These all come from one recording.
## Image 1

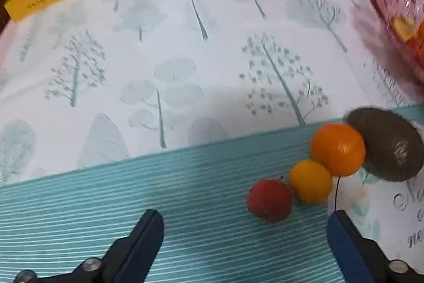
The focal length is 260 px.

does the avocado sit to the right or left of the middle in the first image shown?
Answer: right
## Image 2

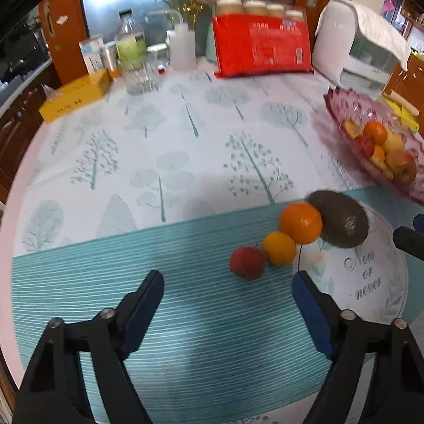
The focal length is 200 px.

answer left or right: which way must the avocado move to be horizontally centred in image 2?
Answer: left
